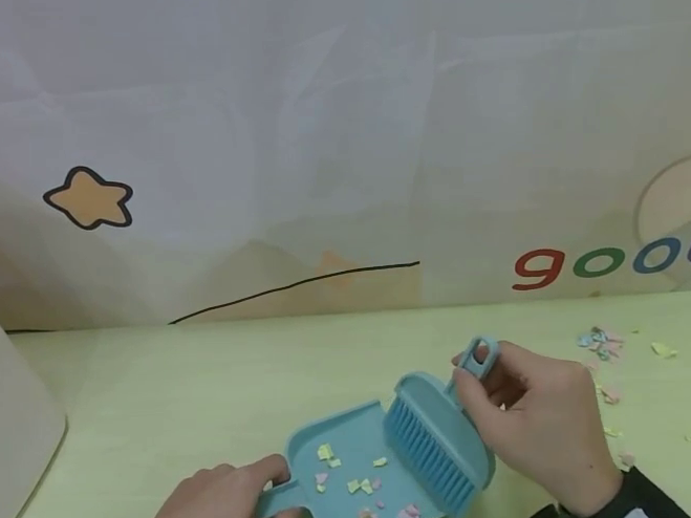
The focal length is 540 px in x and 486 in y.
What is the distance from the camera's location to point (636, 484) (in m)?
0.356

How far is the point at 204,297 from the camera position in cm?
66.0

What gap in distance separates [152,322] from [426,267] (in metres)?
0.371

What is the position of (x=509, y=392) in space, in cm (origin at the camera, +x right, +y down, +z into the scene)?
(12.6, 11.5, 41.6)

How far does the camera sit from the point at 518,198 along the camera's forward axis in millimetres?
578

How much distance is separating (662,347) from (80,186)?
0.655 metres

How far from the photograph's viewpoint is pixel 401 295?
681 mm

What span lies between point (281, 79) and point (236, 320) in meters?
0.356

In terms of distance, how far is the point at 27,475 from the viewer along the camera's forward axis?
1.743 ft

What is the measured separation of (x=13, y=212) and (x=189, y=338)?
260 mm

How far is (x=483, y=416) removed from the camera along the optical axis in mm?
379

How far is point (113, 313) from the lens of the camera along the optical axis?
26.65 inches

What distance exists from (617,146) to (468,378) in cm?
31.2

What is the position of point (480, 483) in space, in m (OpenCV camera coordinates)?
(0.106, 0.197, 0.421)

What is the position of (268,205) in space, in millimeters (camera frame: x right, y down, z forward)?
(-81, -62, 563)

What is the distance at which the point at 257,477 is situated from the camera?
45.3cm

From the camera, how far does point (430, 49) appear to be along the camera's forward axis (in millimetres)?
467
